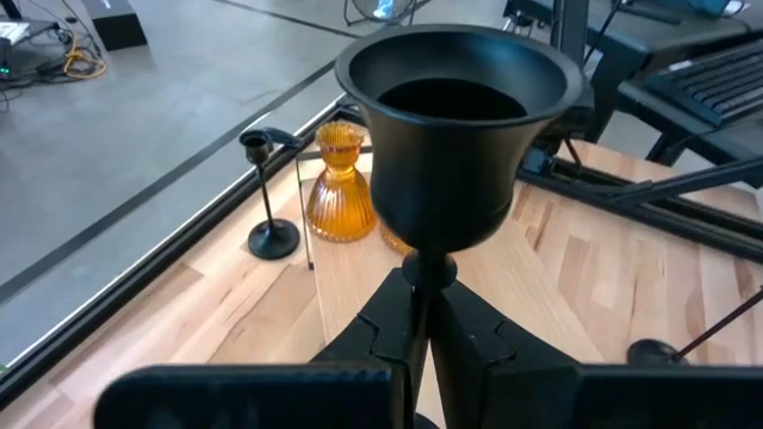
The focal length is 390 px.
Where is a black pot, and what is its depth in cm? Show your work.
Location: (459, 88)
Edges: (444, 25), (501, 223)
Size in the image = √((501 − 444)² + (223 − 25)²) = 206 px
Real size ≈ 4.9 cm
Depth = focal length × real size / size in the image = 390 × 4.9 / 206 = 9.3 cm
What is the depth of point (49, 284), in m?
1.44
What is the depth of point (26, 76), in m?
2.40
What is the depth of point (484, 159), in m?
0.07
